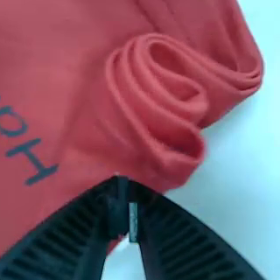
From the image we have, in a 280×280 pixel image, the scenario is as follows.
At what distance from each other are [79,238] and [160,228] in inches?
0.84

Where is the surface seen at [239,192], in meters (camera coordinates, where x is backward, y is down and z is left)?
(-0.182, 0.024, -0.046)

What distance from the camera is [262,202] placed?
18.4 centimetres

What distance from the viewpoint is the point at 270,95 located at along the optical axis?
158mm

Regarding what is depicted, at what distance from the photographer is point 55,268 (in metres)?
0.091

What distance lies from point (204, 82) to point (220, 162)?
48 millimetres

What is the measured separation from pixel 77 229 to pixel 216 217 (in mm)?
100

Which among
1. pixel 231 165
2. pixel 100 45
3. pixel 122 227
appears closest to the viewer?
pixel 122 227

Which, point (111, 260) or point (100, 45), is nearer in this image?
point (100, 45)

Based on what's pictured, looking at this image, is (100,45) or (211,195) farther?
(211,195)

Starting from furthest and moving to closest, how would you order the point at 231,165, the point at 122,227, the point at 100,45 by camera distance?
1. the point at 231,165
2. the point at 100,45
3. the point at 122,227

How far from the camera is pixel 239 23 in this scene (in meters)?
0.139

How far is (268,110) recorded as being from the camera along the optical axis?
6.37 inches

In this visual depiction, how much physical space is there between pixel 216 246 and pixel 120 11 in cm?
8.7

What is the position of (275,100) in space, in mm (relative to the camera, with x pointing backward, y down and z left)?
(-160, -16, -55)

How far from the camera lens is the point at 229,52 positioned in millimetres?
142

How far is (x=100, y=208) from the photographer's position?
0.115m

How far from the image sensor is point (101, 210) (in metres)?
0.114

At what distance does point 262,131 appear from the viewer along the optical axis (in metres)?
0.166

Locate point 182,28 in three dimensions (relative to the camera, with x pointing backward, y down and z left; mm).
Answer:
(-141, -40, -15)

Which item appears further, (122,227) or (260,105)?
(260,105)

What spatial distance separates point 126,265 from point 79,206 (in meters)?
0.103

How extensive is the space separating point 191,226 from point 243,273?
0.020 m
